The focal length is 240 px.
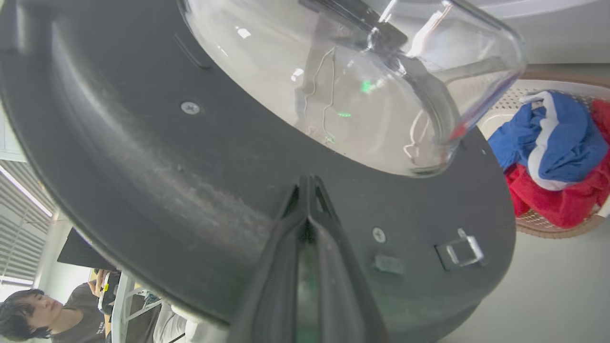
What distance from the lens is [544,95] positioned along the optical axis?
1.183ft

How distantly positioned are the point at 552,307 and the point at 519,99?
38.7 cm

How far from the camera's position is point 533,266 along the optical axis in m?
0.44

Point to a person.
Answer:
(28, 309)

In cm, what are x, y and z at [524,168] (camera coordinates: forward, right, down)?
(36.9, 36.0, -0.3)

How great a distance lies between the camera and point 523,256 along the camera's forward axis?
1.498 ft

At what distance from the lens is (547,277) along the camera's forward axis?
419mm

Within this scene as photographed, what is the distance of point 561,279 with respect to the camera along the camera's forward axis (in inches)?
15.81

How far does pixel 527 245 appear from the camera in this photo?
45.2cm

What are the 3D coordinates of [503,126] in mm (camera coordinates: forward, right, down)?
(403, 353, -77)

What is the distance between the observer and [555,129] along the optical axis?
0.34 meters

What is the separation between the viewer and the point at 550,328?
1.312 feet
